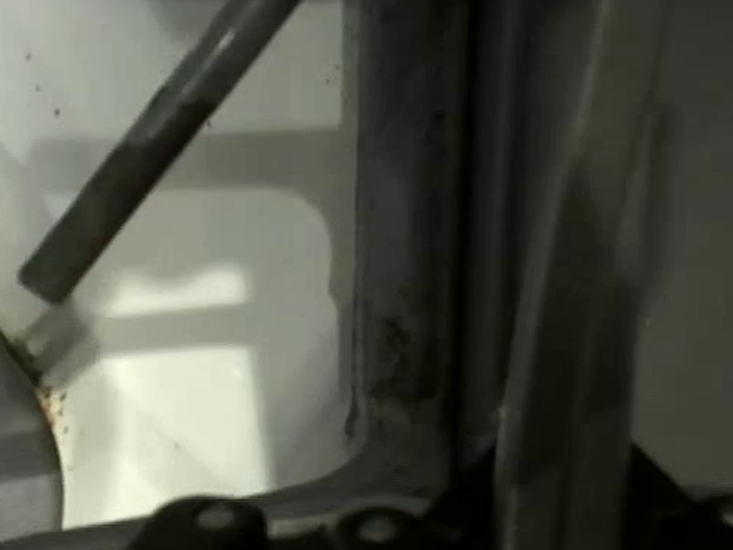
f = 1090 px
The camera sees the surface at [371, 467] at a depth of 194 mm.
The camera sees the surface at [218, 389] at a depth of 225 mm.
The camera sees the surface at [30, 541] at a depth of 156 mm.
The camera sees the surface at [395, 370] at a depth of 202 mm.
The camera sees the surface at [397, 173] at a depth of 196 mm.
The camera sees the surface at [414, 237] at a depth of 198 mm.
